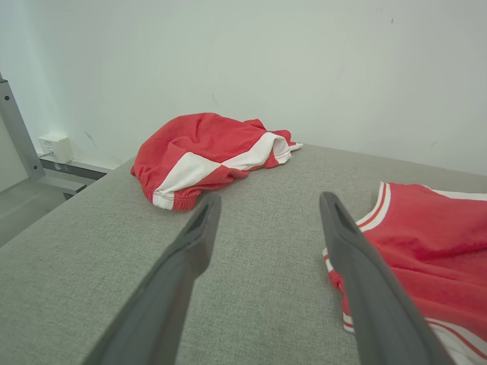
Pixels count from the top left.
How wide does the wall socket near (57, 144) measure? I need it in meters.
approximately 0.095 meters
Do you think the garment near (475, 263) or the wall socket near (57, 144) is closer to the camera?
the garment
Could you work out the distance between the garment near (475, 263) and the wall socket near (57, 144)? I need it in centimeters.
approximately 110.4 centimeters
